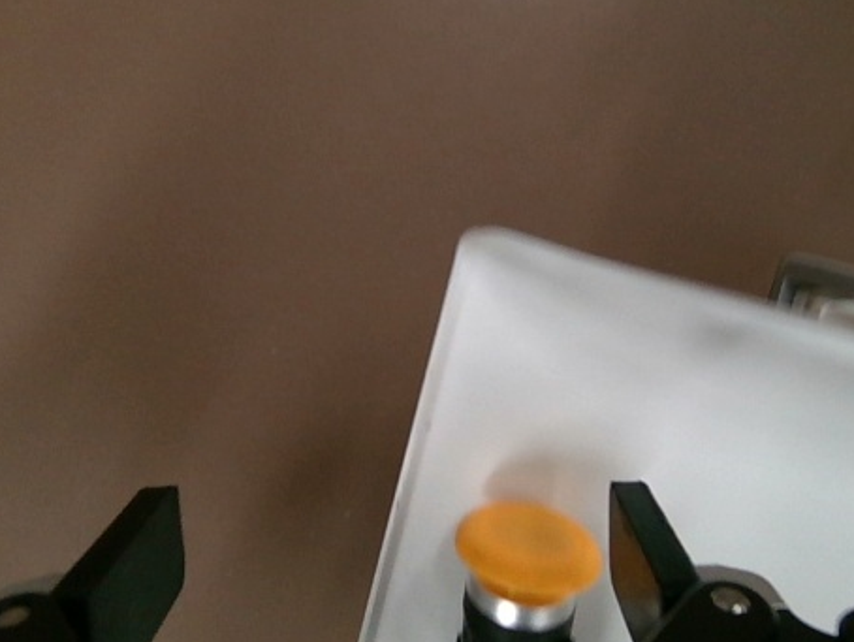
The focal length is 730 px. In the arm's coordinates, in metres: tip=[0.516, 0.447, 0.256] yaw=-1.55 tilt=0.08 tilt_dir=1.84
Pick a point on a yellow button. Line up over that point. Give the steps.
Yellow button: pixel (527, 565)
Spot straight below the gripper: (417, 420)
Gap right in the picture ≈ 0.030 m
Gap up in the picture ≈ -0.031 m
Picture right, in the arm's axes = (cos(yaw), sin(yaw)) = (cos(-1.55), sin(-1.55)) = (0.021, -1.000)
Picture up, in the arm's axes = (-sin(yaw), cos(yaw)) = (1.000, 0.021)
Move = gap right * picture right + gap up * picture up = 0.030 * (0.021, -1.000) + (-0.031) * (1.000, 0.021) = (-0.030, -0.031) m
New position = tip + move = (0.516, 0.447) + (-0.030, -0.031) = (0.486, 0.416) m
Distance to move = sqrt((-0.030)^2 + (-0.031)^2) = 0.043 m
Lined up to begin with (within 0.02 m)? 0.043 >= 0.02, so no
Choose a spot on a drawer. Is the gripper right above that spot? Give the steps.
Drawer: pixel (742, 418)
Spot straight below the gripper: (417, 420)
Gap right in the picture ≈ 0.088 m
Gap up in the picture ≈ 0.005 m
Picture right, in the arm's axes = (cos(yaw), sin(yaw)) = (cos(-1.55), sin(-1.55)) = (0.021, -1.000)
Picture up, in the arm's axes = (-sin(yaw), cos(yaw)) = (1.000, 0.021)
Move = gap right * picture right + gap up * picture up = 0.088 * (0.021, -1.000) + 0.005 * (1.000, 0.021) = (0.007, -0.088) m
New position = tip + move = (0.516, 0.447) + (0.007, -0.088) = (0.523, 0.359) m
Distance to move = sqrt(0.007^2 + (-0.088)^2) = 0.088 m
Lined up (within 0.02 m)? 0.088 >= 0.02, so no
